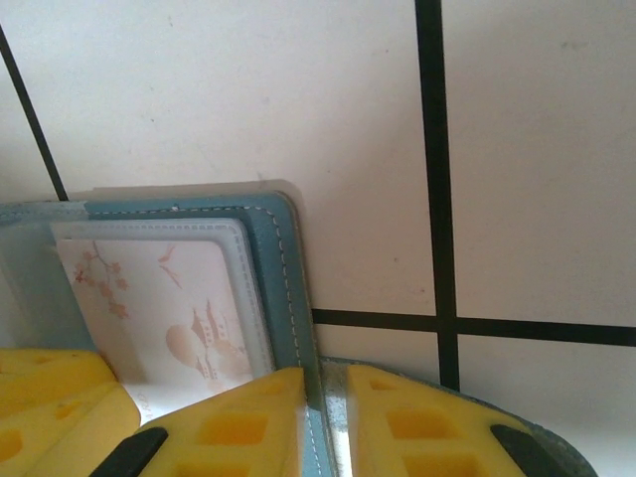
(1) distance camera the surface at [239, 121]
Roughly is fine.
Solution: Roughly 8 cm from the viewpoint.
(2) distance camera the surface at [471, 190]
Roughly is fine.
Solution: Roughly 7 cm from the viewpoint.
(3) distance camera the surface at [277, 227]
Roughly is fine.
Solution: Roughly 8 cm from the viewpoint.
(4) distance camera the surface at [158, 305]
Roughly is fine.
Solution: Roughly 10 cm from the viewpoint.
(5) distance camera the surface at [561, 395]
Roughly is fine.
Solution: Roughly 8 cm from the viewpoint.
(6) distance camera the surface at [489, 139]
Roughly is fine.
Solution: Roughly 6 cm from the viewpoint.
